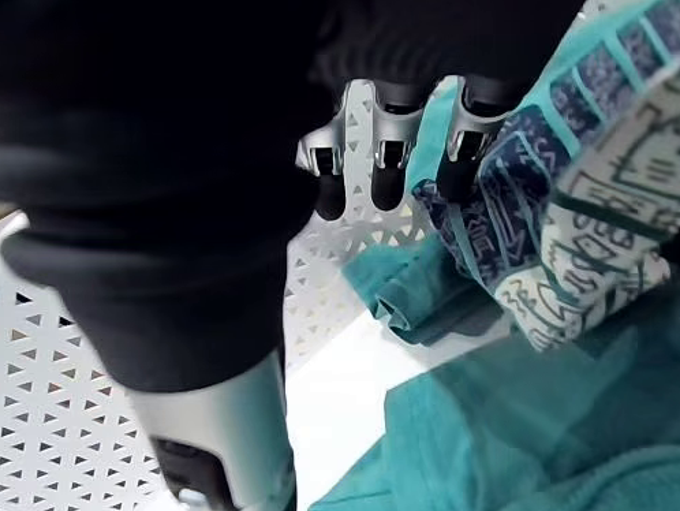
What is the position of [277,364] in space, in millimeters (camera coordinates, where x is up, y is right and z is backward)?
(-20, -12, -77)

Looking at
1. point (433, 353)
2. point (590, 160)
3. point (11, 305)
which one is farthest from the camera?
point (433, 353)

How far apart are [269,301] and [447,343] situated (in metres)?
0.177

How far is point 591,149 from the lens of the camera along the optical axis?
0.113 meters

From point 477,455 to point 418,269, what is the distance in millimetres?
94

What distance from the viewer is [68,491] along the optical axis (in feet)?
0.709

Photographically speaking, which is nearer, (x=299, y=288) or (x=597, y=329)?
(x=597, y=329)

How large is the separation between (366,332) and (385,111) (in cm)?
15.9

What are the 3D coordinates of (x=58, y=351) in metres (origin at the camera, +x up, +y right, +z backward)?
(-0.043, -0.125, -0.190)

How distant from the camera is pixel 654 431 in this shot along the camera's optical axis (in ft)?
0.346

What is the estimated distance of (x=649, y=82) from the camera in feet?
0.350

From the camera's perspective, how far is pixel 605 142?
10.6 centimetres

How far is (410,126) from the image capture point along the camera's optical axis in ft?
0.447

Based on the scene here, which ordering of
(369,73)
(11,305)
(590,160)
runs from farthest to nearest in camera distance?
(11,305) > (590,160) > (369,73)

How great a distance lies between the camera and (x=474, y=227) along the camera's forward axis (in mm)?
160

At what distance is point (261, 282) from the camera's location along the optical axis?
65 millimetres

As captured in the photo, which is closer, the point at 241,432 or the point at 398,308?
the point at 241,432

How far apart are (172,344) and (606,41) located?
0.517ft

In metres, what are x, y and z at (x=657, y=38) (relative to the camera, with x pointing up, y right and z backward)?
(0.065, 0.095, -0.119)

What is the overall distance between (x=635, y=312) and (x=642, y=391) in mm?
24

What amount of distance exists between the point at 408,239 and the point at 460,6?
0.195 m

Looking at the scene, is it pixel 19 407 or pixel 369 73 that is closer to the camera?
pixel 369 73

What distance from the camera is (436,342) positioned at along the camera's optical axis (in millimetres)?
229
